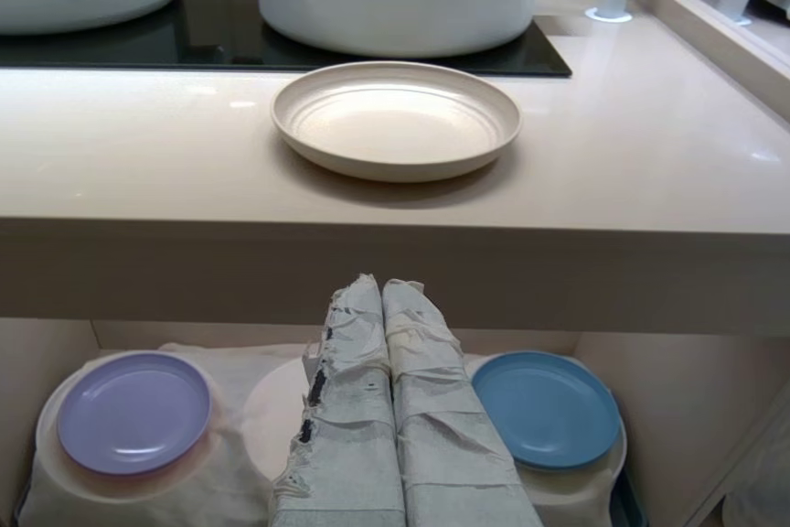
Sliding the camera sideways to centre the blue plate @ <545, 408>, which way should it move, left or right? right
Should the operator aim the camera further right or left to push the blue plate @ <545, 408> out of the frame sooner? left
